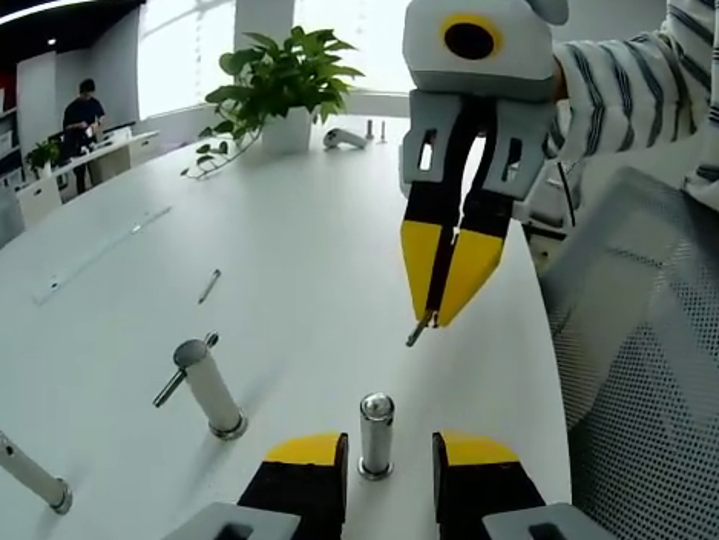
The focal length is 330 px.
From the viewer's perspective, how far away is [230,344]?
0.232m

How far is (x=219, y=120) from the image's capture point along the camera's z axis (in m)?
2.661

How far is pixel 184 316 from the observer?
0.849ft

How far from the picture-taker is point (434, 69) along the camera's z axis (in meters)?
0.138

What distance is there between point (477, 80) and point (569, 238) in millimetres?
235

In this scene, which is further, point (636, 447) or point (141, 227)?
point (141, 227)

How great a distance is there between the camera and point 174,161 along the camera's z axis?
87.5cm

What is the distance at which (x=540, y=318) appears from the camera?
0.843 ft

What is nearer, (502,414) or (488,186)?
(488,186)

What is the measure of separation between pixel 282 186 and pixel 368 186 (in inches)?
6.10

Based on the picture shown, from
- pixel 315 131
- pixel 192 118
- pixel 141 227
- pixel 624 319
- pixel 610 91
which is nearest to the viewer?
pixel 610 91

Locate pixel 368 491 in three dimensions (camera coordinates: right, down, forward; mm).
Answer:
(3, 114, 140)

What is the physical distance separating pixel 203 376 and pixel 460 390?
157mm

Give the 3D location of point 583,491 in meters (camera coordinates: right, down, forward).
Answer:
(0.146, 0.145, 0.138)

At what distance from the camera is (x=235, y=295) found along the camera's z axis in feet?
0.938

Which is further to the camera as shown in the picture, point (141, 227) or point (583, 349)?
point (141, 227)

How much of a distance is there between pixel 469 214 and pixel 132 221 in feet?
1.830

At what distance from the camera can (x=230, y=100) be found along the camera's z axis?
714mm

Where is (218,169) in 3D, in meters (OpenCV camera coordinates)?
(-0.343, -0.246, 0.709)

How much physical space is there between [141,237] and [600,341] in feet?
1.874

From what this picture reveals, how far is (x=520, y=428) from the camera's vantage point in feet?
0.545

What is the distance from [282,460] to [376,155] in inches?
31.45

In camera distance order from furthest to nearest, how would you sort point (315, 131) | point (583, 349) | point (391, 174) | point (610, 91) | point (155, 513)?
point (315, 131), point (391, 174), point (583, 349), point (610, 91), point (155, 513)
